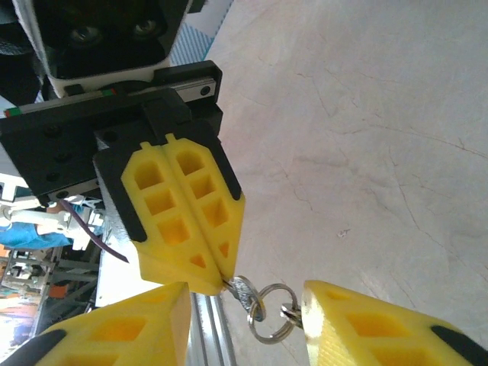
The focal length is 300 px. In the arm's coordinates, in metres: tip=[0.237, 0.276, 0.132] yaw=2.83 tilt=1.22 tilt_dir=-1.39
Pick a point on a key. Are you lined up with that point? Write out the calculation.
Key: at (243, 293)
Spot straight below the gripper: (260, 298)
Offset right in the picture ≈ -0.008 m
Offset up in the picture ≈ 0.003 m
Picture right, in the arm's axes = (cos(yaw), sin(yaw)) = (cos(2.83), sin(2.83)) = (-0.952, 0.307)
Picture up, in the arm's axes = (-sin(yaw), cos(yaw)) = (-0.307, -0.952)
Move = offset right × picture right + offset up × picture up = -0.008 × (-0.952, 0.307) + 0.003 × (-0.307, -0.952) = (0.007, -0.005) m
New position = tip + move = (0.237, 0.276) + (0.007, -0.005) = (0.244, 0.271) m
Length of the move = √(0.007² + (-0.005)²) = 0.009 m
Lined up (within 0.02 m)? 0.009 < 0.02, so yes
